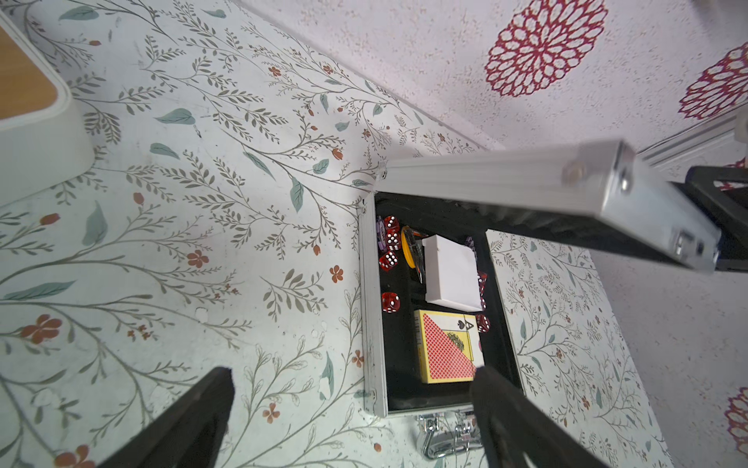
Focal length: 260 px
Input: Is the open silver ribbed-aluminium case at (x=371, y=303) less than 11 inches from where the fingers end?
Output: yes
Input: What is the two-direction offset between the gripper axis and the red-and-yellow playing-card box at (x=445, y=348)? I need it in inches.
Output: To center the red-and-yellow playing-card box at (x=445, y=348) on the tool axis, the gripper moves 3.6 inches to the right and 5.5 inches down.
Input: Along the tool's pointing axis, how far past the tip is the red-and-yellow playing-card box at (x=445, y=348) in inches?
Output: About 5.2 inches.
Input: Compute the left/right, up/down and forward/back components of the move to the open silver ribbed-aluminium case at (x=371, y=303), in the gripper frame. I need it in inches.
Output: It's 0.5 inches to the right, 3.6 inches down and 5.6 inches forward.
